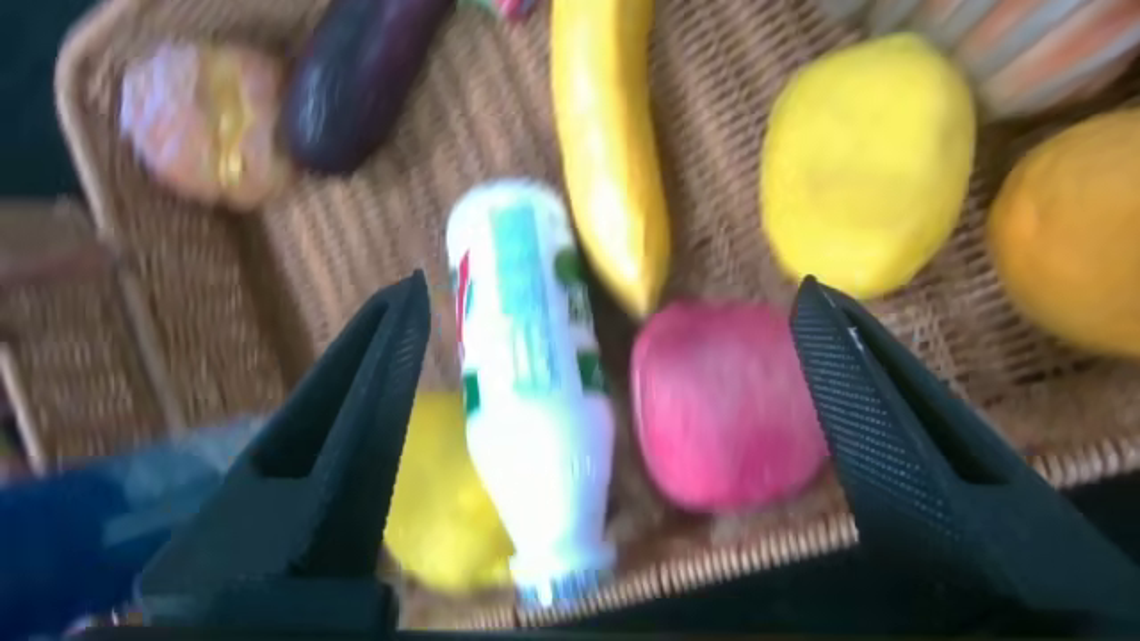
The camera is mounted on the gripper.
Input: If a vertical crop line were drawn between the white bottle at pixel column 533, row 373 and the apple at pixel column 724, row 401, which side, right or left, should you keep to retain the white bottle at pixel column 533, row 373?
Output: left
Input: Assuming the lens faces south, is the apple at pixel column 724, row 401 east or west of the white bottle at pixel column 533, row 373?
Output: west
